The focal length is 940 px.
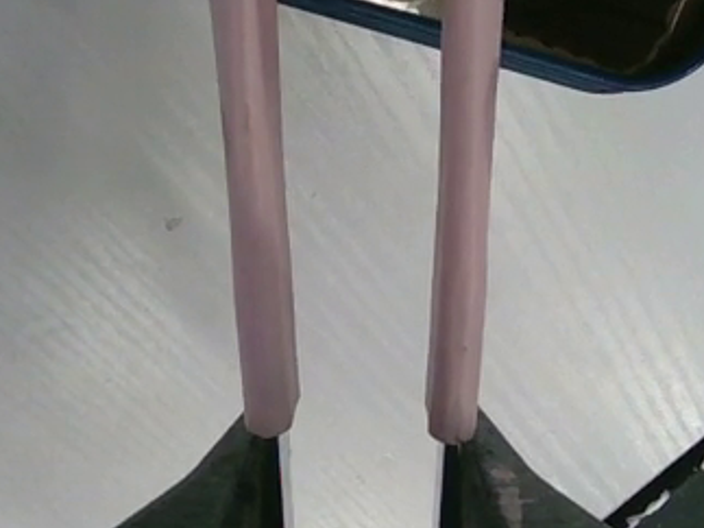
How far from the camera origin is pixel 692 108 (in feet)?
0.743

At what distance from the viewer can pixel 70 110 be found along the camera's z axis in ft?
0.605

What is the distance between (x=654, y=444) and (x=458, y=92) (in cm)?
19.1

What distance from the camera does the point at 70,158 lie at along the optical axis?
18.8 cm

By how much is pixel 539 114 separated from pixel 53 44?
10.5 centimetres

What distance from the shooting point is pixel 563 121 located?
0.714 feet

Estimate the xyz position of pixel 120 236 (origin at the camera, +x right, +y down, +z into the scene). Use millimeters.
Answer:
(-48, -5, 196)

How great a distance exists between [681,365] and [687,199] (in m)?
0.048

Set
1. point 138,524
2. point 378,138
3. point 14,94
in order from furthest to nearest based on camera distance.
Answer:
point 378,138 → point 14,94 → point 138,524

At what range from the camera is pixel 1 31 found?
0.176 metres

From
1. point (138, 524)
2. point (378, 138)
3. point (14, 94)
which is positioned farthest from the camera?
point (378, 138)

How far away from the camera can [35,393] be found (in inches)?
7.99

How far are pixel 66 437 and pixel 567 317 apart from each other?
0.407 feet

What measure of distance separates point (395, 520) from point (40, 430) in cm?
9.4

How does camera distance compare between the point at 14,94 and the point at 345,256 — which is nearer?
the point at 14,94

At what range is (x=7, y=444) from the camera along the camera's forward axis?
0.205 metres

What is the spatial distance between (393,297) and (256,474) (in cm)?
11.6

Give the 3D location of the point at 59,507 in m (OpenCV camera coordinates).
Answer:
(-0.067, 0.056, 0.214)

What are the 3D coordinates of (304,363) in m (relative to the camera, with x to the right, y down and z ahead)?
(-0.011, 0.023, 0.220)

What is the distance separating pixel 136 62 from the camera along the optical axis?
0.185 meters

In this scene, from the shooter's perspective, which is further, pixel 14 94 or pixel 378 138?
pixel 378 138

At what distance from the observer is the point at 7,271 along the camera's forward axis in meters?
0.192
